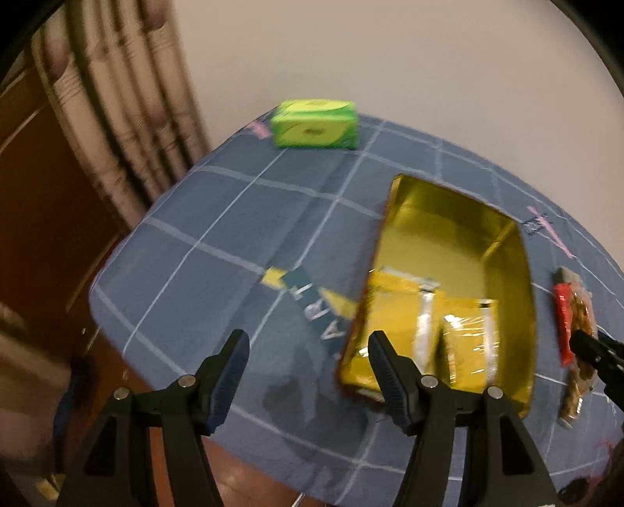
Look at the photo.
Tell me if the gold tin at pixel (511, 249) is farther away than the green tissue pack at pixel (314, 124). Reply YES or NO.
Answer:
NO
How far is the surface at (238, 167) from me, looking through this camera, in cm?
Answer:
34.3 centimetres
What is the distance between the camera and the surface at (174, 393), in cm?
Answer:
6.5 centimetres
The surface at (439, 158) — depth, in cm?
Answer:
35.5 centimetres
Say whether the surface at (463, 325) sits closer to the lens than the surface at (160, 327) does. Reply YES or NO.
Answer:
YES
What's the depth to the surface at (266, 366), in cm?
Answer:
18.6 centimetres
